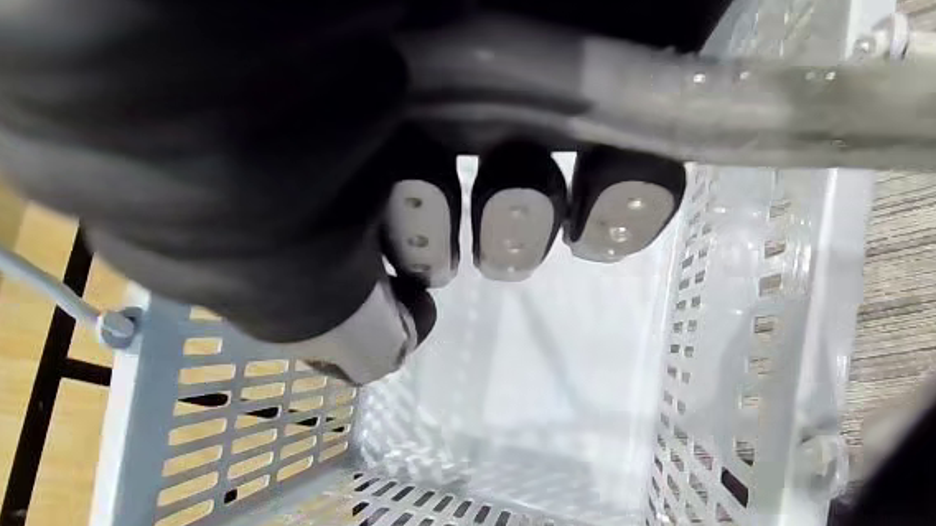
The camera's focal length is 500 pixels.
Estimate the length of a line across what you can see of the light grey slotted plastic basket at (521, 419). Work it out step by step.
Real span ≈ 25.8 cm
Edges: (106, 419), (836, 419)
Apparent span = 836 - 106 = 730 px
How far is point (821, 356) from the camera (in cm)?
12.5
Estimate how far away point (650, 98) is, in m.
0.062
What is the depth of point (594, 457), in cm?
30.3
